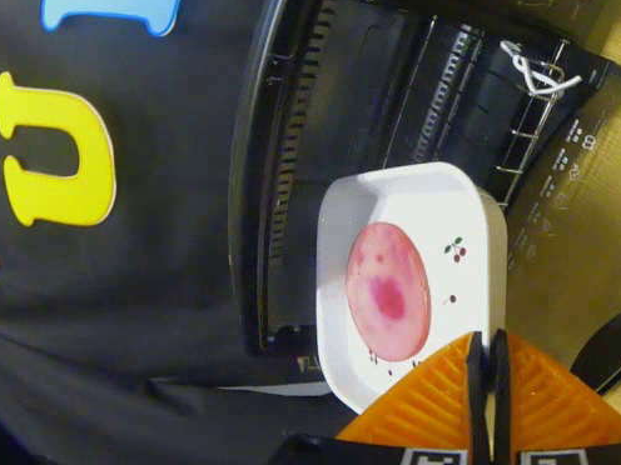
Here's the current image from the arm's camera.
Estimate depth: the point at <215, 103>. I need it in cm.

Roughly 65.1 cm.

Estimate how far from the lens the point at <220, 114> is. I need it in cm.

Roughly 66.6 cm.

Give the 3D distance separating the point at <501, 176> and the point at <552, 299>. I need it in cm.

Roughly 9.8 cm.

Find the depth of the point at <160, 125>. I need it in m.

Roughly 0.670 m.

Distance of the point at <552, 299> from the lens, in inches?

Roughly 8.9 in.

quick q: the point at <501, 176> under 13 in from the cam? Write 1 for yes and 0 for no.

1

